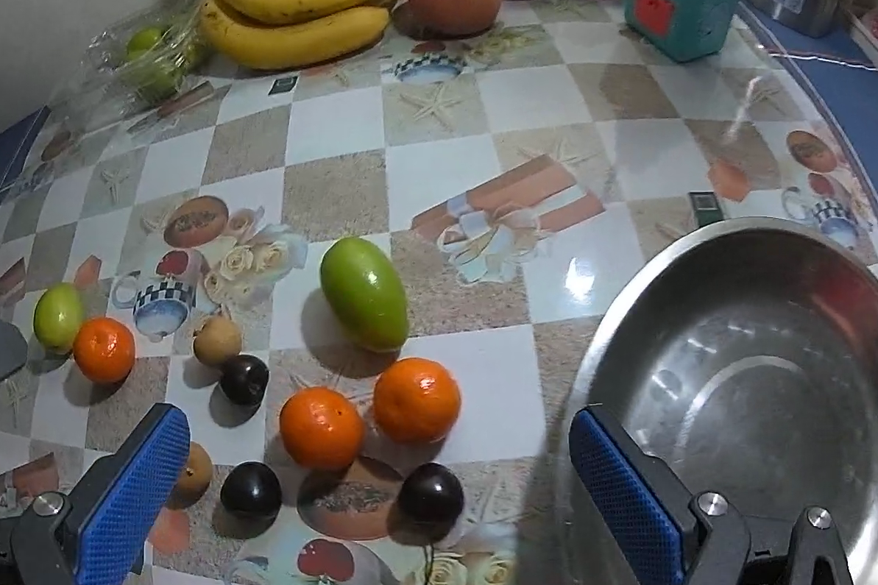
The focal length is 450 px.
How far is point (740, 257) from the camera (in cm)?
16.9
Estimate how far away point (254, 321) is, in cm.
24.3
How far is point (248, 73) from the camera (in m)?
0.36
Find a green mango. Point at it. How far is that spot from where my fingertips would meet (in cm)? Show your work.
Where the fingertips would meet: at (379, 402), depth ~ 12.9 cm
Green mango: at (364, 293), depth ~ 19.8 cm
Forward = object depth - fingertip depth = 19.8 - 12.9 = 6.9 cm
Right of the fingertips ~ -0.6 cm
Down from the fingertips ~ -3.0 cm
Distance = sqrt(forward**2 + right**2 + down**2) = sqrt(6.9**2 + (-0.6)**2 + (-3.0)**2) = 7.5 cm
